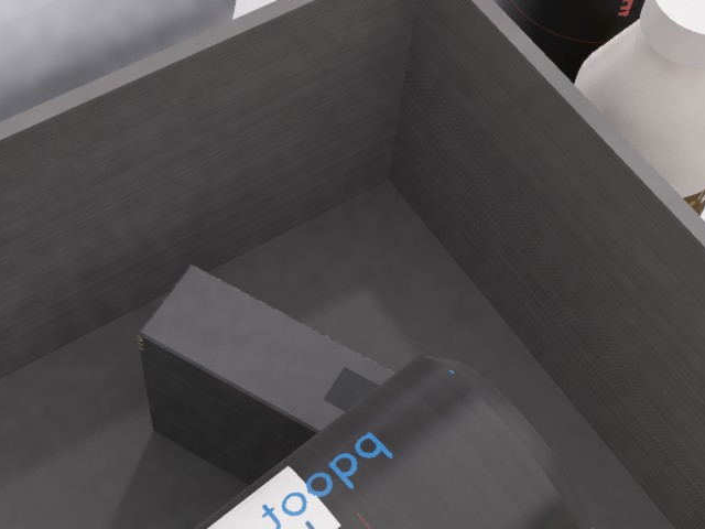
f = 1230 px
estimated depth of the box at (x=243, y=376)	35 cm
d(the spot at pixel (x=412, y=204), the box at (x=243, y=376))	14 cm
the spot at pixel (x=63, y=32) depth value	34 cm
